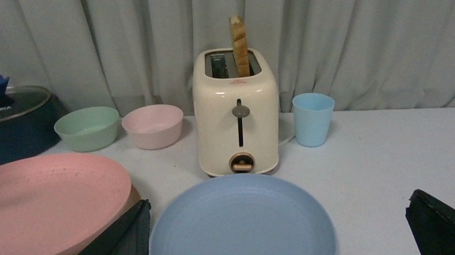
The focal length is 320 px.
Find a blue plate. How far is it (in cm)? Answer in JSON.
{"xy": [242, 245], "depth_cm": 39.7}
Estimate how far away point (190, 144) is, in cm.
61.4
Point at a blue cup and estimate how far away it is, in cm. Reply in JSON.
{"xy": [312, 118], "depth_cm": 56.4}
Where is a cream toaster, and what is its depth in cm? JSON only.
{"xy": [235, 123], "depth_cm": 45.2}
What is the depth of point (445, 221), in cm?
8.2
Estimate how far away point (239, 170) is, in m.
0.488
